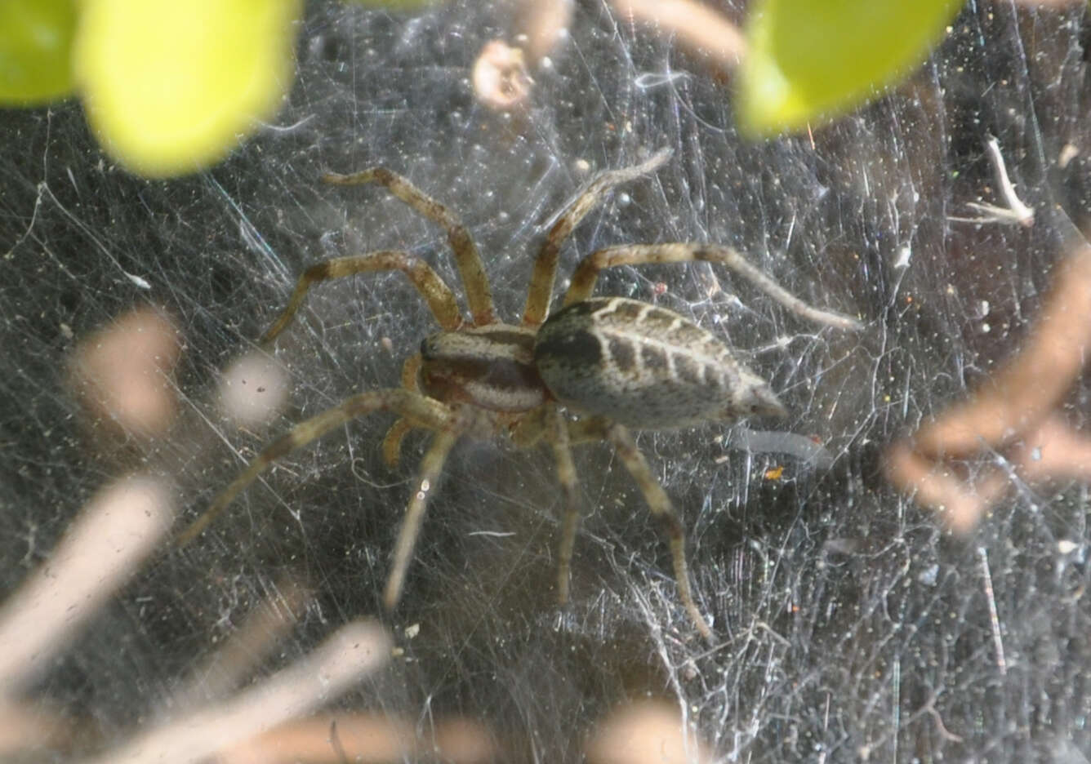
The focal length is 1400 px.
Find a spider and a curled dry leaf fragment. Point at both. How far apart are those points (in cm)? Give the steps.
Spider: pixel (539, 367), depth ≈ 5.7 cm
Curled dry leaf fragment: pixel (500, 77), depth ≈ 6.8 cm
Offset across the image ≈ 1.4 cm
Depth offset = 6.8 - 5.7 = 1.1 cm
Straight-line distance = √(offset across the image² + depth offset²) = √(1.4² + 1.1²) = 1.8 cm
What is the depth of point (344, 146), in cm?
6.6
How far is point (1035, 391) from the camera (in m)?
0.062
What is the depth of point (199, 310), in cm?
6.3
